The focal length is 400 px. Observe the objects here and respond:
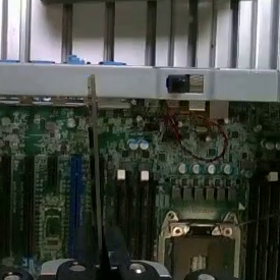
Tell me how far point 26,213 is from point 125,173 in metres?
0.097

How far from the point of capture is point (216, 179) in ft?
1.274

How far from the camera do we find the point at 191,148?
0.383 meters

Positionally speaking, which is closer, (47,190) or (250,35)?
(47,190)

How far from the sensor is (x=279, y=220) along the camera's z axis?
15.89 inches

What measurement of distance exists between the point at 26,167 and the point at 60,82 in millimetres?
161

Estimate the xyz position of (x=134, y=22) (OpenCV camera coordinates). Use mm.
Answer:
(-5, -112, 384)

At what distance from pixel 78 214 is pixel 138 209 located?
0.181ft

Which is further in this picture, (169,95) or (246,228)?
(246,228)

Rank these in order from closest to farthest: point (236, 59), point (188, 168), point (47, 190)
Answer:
point (47, 190) < point (188, 168) < point (236, 59)

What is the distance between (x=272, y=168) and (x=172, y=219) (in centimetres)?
10.4

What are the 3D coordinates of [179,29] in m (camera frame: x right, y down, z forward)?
(0.037, -0.106, 0.394)

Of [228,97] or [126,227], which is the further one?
[126,227]

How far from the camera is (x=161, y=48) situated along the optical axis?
0.391m

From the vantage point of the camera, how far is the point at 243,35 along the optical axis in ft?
1.337

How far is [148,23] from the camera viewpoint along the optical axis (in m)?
0.387

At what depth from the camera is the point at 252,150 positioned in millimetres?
394

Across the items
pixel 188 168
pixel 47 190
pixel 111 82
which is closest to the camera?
pixel 111 82

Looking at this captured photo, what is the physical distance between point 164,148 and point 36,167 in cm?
11.8

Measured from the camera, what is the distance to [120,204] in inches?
14.52

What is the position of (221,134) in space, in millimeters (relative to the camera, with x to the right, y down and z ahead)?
(73, -5, 388)

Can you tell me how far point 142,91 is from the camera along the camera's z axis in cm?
21.4

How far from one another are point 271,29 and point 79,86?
10.68 inches
